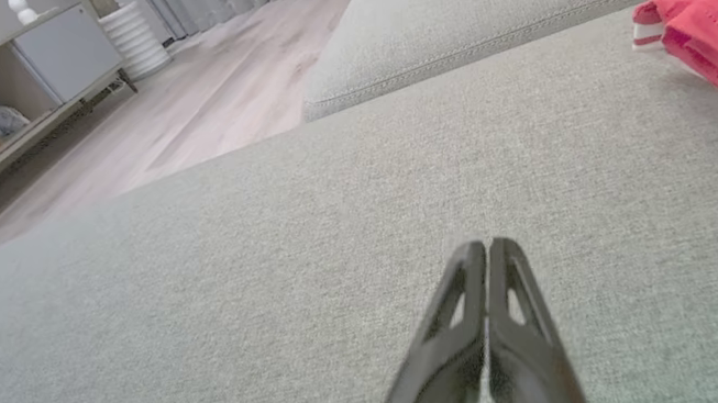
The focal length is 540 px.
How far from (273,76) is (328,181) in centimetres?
196.3

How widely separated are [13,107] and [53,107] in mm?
170

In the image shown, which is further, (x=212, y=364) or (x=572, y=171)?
(x=212, y=364)

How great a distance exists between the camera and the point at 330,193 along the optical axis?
1.025 ft

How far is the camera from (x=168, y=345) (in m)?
0.272

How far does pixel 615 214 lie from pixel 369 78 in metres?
0.447

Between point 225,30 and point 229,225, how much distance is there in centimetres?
346.6

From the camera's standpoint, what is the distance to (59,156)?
2655mm

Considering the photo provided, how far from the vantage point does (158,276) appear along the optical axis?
1.098 feet

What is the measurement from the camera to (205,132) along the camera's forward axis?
6.574 feet

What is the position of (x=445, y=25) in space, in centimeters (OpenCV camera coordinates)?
(9.5, -19.3, 59.2)

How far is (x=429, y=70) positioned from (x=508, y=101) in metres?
0.294

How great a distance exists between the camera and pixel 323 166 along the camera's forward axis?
35.0 centimetres

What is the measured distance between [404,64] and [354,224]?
0.361 metres

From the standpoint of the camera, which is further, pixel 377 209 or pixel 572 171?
pixel 377 209

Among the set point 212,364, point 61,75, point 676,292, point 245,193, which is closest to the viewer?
point 676,292

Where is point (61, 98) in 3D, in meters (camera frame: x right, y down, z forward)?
(-1.272, -0.449, 2.686)

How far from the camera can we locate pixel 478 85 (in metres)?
0.350

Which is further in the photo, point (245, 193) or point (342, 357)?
point (245, 193)

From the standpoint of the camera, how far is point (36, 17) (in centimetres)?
294.2

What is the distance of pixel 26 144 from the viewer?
2.555 metres

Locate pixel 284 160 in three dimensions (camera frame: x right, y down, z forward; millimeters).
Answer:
(-49, -28, 394)

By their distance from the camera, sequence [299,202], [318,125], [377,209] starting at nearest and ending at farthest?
[377,209] → [299,202] → [318,125]
